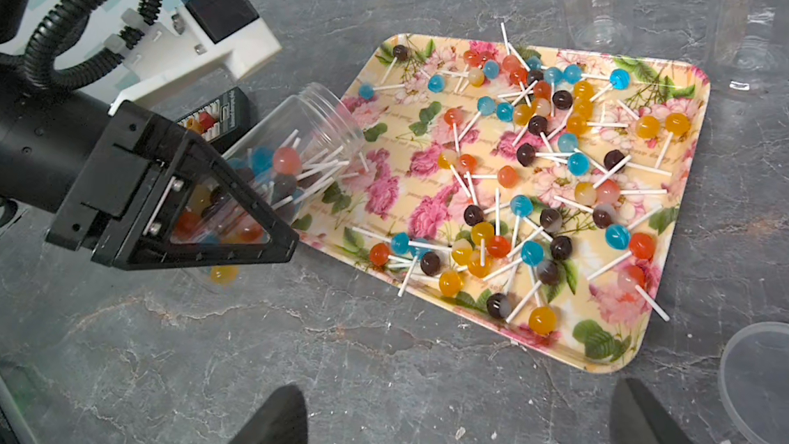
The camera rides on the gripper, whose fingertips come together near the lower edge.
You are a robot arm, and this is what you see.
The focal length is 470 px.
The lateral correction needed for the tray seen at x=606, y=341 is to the right.
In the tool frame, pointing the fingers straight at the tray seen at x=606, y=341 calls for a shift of 0.083m right and 0.114m down.
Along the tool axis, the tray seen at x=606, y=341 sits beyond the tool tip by 0.127m.
